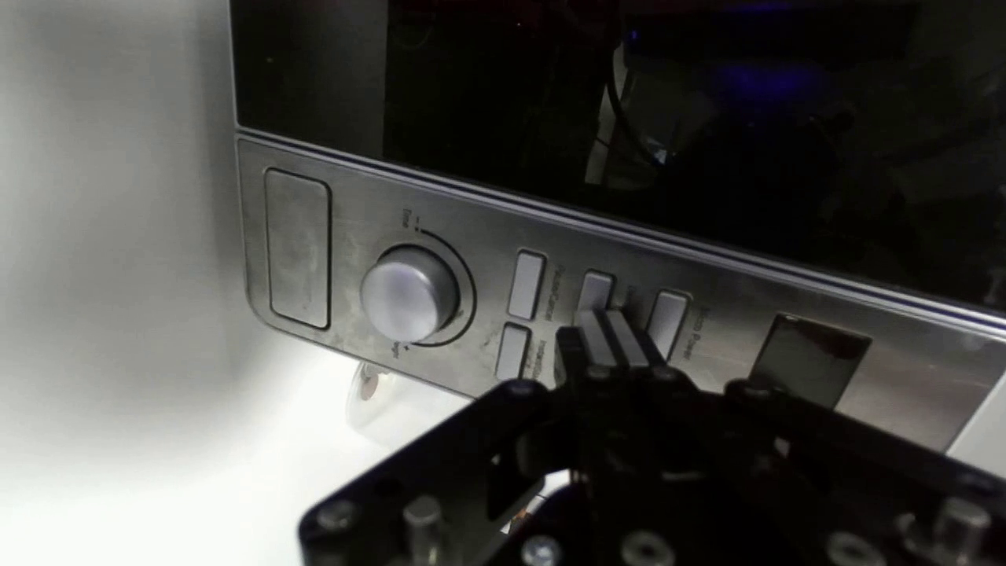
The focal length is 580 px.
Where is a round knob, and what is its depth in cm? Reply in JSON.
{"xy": [409, 293], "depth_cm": 19.0}
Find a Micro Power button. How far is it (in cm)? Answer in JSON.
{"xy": [667, 321], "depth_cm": 17.0}
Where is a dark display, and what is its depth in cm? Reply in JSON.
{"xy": [813, 357], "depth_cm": 15.9}
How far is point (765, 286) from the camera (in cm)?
15.7
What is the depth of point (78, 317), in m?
0.18
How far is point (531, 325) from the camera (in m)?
0.19
